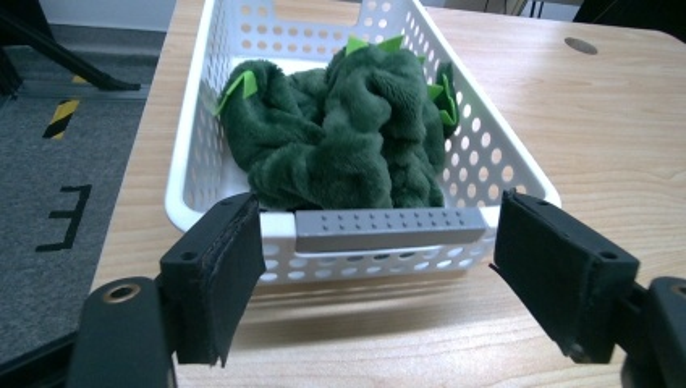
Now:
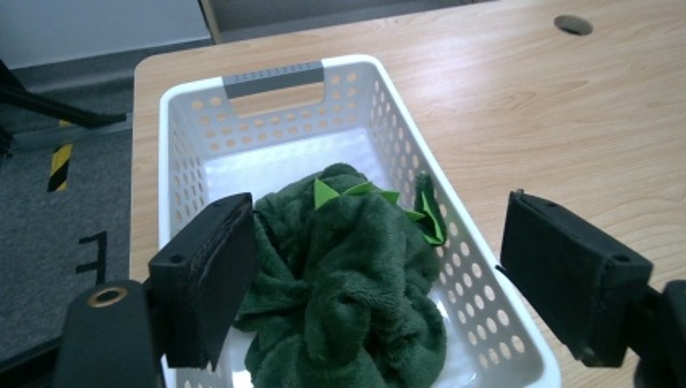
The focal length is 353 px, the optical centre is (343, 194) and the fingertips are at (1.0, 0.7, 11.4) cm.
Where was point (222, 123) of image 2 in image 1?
[260, 19]
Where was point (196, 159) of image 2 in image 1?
[228, 50]
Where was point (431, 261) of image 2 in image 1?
[439, 145]
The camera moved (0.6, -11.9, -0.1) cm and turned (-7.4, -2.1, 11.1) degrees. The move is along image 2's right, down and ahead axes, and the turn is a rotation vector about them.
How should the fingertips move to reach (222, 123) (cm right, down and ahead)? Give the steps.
Same point in image 1: (260, 19)
Lens distortion: small
Without the rotation = (260, 19) rotated by (7.4, 2.1, -11.1) degrees = (229, -20)
Disparity in y = -20 - 123 = -143 px
Pixels from centre = -20 - 194 = -214 px
Depth = (focal length · move down - pixels from centre · move ahead) / disparity = (353 · (-11.9) - (-214) · (-0.1)) / (-143) = (-4200.7 - 21.4) / (-143) = -4222.1 / (-143) = 29.5 cm
Right of the camera = (x - centre x) · depth / focal length = (222 - 343) · 29.5 / 353 = -10.1 cm
Down from the camera = (y - centre y) · depth / focal length = (123 - 194) · 29.5 / 353 = -5.9 cm
From the fingertips = (right, down, depth) - fingertips = (-10.1, -5.9, 29.5) - (1.0, 0.7, 11.4) = (-11.1, -6.6, 18.1) cm
Between the fingers? no
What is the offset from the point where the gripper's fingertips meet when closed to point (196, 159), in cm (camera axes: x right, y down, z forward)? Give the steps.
Same point in image 1: (228, 50)
Lens distortion: small
Without the rotation = (228, 50) rotated by (7.4, 2.1, -11.1) degrees = (205, 22)
Disparity in y = 22 - 159 = -137 px
Pixels from centre = 22 - 194 = -172 px
Depth = (focal length · move down - pixels from centre · move ahead) / disparity = (353 · (-11.9) - (-172) · (-0.1)) / (-137) = (-4200.7 - 17.2) / (-137) = -4217.9 / (-137) = 30.8 cm
Right of the camera = (x - centre x) · depth / focal length = (196 - 343) · 30.8 / 353 = -12.8 cm
Down from the camera = (y - centre y) · depth / focal length = (159 - 194) · 30.8 / 353 = -3.1 cm
From the fingertips = (right, down, depth) - fingertips = (-12.8, -3.1, 30.8) - (1.0, 0.7, 11.4) = (-13.8, -3.8, 19.4) cm
Between the fingers? no
